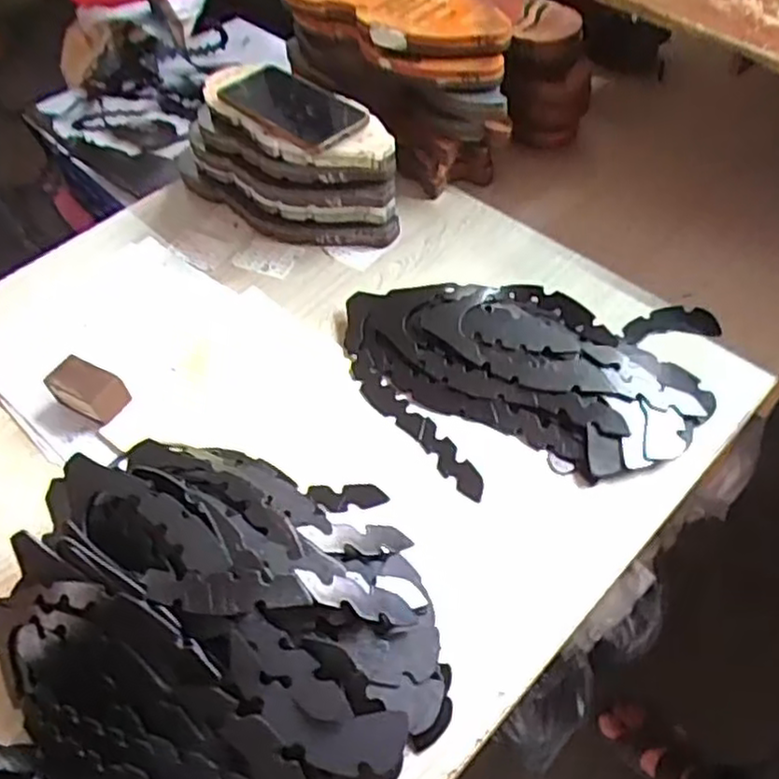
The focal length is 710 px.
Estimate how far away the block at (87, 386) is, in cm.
65.8
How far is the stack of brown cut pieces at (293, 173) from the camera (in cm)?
79.2
